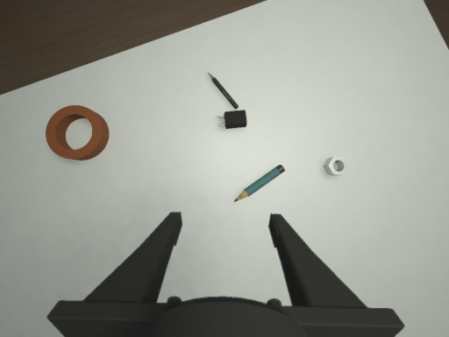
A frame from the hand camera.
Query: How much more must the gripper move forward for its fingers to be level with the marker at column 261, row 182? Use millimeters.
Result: ~219 millimeters
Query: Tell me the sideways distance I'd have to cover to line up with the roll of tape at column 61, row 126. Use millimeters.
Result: 357 millimeters left
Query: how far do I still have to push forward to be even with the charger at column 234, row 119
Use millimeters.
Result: ~284 millimeters
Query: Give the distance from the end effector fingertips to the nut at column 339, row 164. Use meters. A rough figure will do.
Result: ~0.37 meters
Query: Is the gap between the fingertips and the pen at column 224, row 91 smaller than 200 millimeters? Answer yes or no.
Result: no
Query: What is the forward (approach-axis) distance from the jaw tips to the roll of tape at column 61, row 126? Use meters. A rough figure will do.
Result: ~0.27 meters
